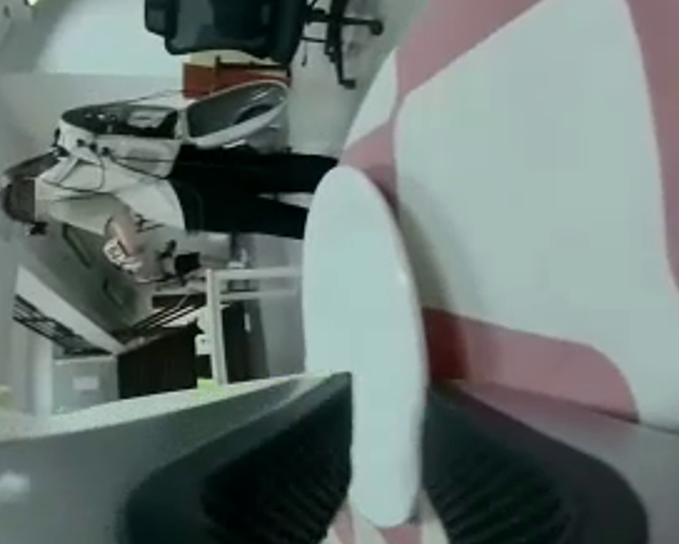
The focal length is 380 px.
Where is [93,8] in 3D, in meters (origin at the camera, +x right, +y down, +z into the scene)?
(-2.603, -2.503, 2.960)

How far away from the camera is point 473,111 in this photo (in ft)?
0.29

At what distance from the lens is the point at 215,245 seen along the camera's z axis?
16.108ft

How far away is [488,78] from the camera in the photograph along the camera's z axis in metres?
0.08

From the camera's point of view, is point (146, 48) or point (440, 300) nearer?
point (440, 300)

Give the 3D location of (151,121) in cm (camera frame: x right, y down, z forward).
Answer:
(-74.1, -55.2, 132.5)

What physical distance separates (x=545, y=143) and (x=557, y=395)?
0.175 feet

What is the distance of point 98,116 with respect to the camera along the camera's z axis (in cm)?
124.5

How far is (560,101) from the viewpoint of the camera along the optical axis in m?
0.06

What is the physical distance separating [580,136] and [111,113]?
1626 mm

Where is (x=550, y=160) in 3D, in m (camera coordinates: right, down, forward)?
(0.043, -0.022, 0.067)

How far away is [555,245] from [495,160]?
0.03 meters

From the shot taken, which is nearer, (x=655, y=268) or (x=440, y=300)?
(x=655, y=268)

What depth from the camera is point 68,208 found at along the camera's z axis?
126.5 centimetres

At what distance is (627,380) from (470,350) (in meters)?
0.05

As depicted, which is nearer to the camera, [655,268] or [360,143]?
[655,268]

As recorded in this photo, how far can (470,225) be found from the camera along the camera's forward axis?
9.4 centimetres

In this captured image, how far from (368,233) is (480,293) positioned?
0.06 m

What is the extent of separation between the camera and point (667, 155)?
0.144ft

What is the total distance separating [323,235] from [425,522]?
0.13 m

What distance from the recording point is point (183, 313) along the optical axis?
5707 mm

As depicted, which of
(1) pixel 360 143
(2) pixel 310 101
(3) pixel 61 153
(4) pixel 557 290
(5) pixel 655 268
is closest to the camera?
(5) pixel 655 268

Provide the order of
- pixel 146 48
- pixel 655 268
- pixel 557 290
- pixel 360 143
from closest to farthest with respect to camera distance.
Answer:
pixel 655 268
pixel 557 290
pixel 360 143
pixel 146 48
